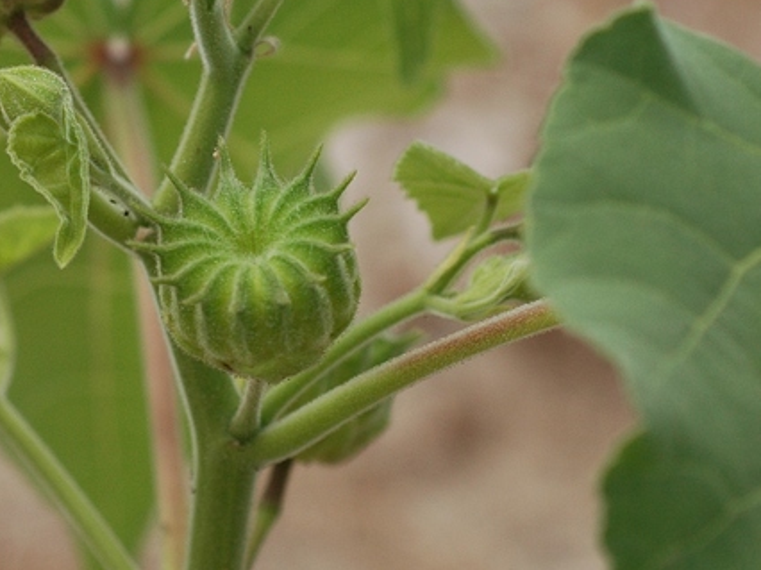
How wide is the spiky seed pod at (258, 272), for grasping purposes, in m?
Around 0.020 meters.
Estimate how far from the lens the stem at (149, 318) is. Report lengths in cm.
Around 25.7 centimeters.
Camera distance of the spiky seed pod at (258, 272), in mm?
Around 187 millimeters.
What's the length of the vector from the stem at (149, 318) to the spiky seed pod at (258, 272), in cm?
Around 7.2 centimeters.
